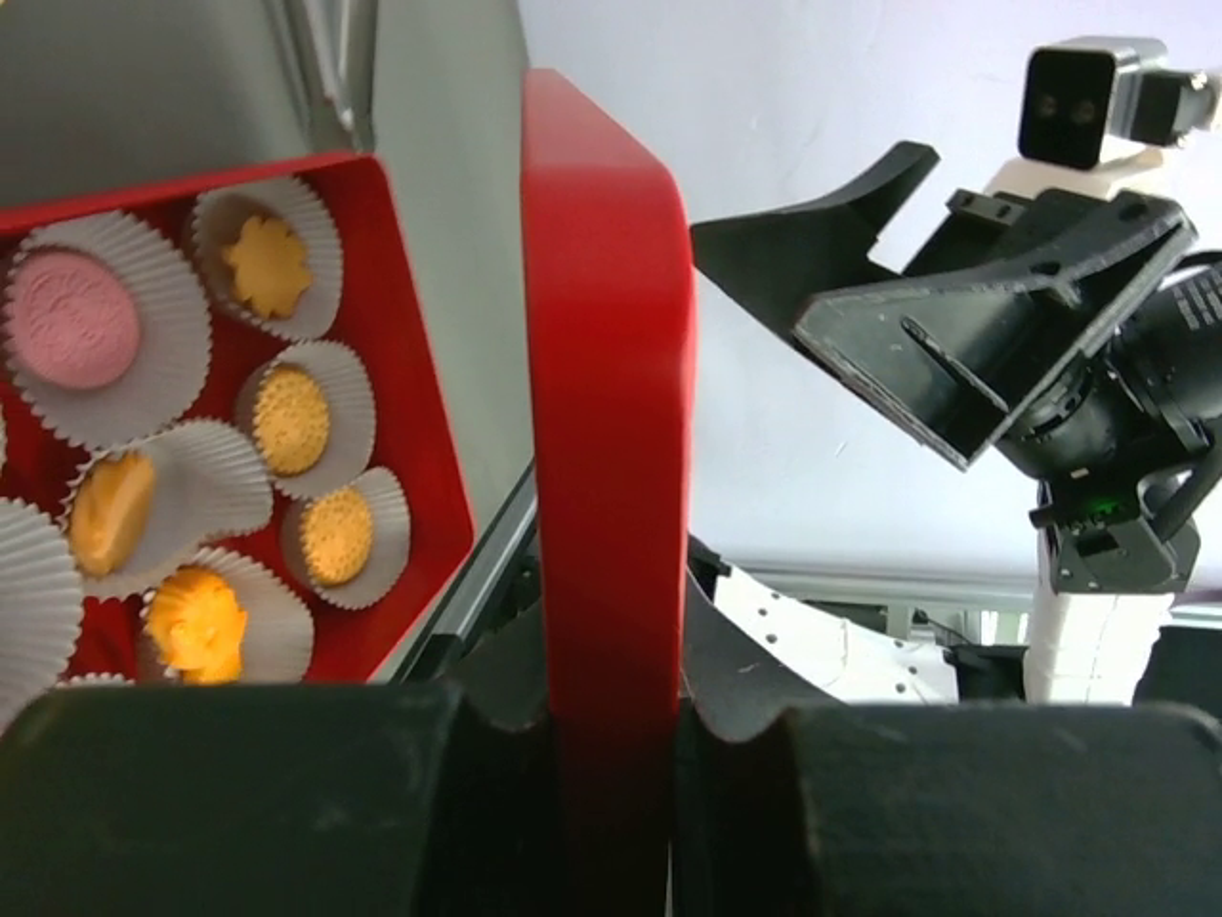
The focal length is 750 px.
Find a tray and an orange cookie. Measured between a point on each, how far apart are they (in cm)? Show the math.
Tray: at (379, 323), depth: about 35.1 cm
Orange cookie: at (270, 262), depth: about 31.6 cm
Gap in the image plane: about 4.1 cm
Depth gap = 35.1 - 31.6 = 3.5 cm
Distance = sqrt(gap in the image plane^2 + depth gap^2) = sqrt(4.1^2 + 3.5^2) = 5.4 cm
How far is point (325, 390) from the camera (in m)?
0.352
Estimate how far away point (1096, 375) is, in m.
0.309
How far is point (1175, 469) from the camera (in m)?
0.321
